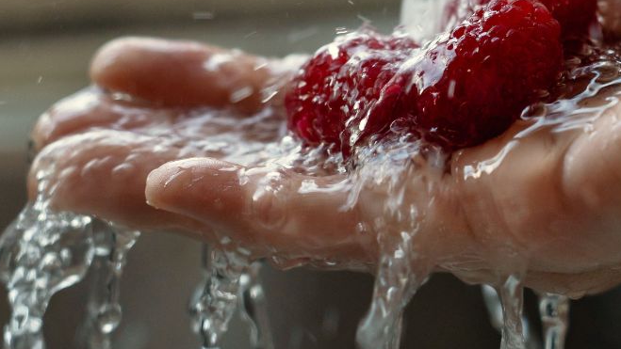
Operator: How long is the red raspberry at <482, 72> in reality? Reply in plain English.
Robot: Looks like 25 mm.
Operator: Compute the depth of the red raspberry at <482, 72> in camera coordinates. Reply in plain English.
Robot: Close to 235 mm.
